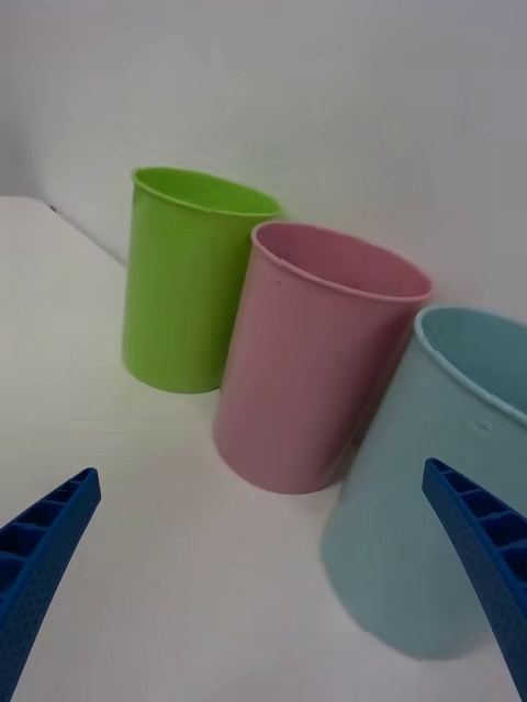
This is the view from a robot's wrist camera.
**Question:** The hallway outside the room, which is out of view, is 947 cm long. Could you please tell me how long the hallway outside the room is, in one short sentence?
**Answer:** The hallway is 947 cm long.

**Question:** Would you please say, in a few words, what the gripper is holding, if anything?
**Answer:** Nothing

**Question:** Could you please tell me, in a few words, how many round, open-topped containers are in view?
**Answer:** Three containers

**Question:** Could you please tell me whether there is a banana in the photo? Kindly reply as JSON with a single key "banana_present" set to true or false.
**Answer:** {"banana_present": false}

**Question:** Who is nearer to the camera, the spot at pixel (382, 461) or the spot at pixel (441, 158)? Tell me briefly.
**Answer:** That would be the spot at pixel (382, 461).

**Question:** Could you check if the pink bin seen at (313, 373) is closer to the camera than 200 millimeters? Yes or no?
**Answer:** no

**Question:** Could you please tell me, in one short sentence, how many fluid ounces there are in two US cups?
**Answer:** There are 16 US fluid ounces in two US cups.

